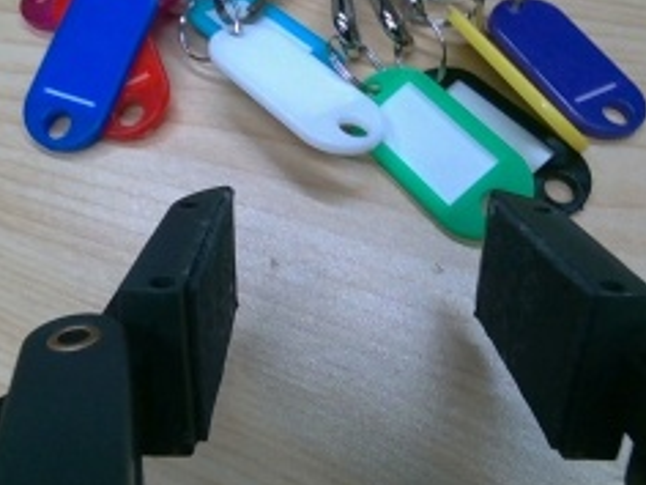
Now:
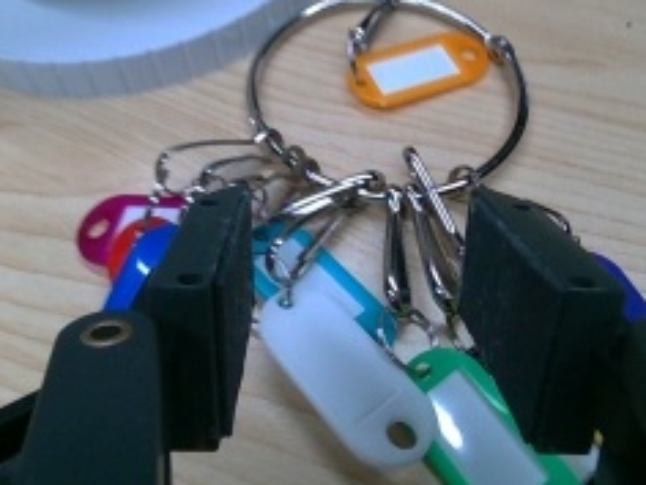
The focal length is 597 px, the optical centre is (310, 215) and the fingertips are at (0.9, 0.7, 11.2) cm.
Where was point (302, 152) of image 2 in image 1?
out of view
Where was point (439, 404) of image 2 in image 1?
[389, 114]
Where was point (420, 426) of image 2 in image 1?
[371, 124]
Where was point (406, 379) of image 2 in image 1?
[357, 92]
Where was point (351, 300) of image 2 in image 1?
[304, 43]
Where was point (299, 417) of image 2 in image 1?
[253, 140]
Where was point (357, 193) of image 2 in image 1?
out of view
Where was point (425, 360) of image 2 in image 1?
[376, 82]
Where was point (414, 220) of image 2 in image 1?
out of view
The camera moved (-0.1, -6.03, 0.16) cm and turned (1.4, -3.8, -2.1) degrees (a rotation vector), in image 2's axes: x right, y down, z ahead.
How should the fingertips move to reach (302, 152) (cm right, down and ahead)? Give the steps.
Match in image 1: out of view, so can't triangulate
Estimated depth ≈ 16.8 cm
Right of the camera = (x - centre x) · depth / focal length = (302 - 310) · 16.8 / 597 = -0.2 cm
Down from the camera = (y - centre y) · depth / focal length = (152 - 215) · 16.8 / 597 = -1.8 cm
Offset = (right, down, depth) - fingertips = (-0.2, -1.8, 16.8) - (0.9, 0.7, 11.2) = (-1.1, -2.5, 5.6) cm
Is that point where the fingertips would close? no
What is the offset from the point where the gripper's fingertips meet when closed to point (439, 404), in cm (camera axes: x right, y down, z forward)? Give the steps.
Match in image 1: (389, 114)
Lens distortion: small
Corrected for the turn = (389, 114) rotated by (-1.4, 3.8, 2.1) degrees = (433, 132)
Disparity in y = 132 - 404 = -272 px
Pixels from centre = 132 - 215 = -83 px
Depth = (focal length · move down - pixels from centre · move ahead) / disparity = (597 · (-6.03) - (-83) · 0.16) / (-272) = (-3599.91 - (-13.28)) / (-272) = -3586.63 / (-272) = 13.2 cm
Right of the camera = (x - centre x) · depth / focal length = (439 - 310) · 13.2 / 597 = 2.9 cm
Down from the camera = (y - centre y) · depth / focal length = (404 - 215) · 13.2 / 597 = 4.2 cm
Offset = (right, down, depth) - fingertips = (2.9, 4.2, 13.2) - (0.9, 0.7, 11.2) = (2.0, 3.5, 2.0) cm
Is that point where the fingertips would close? no
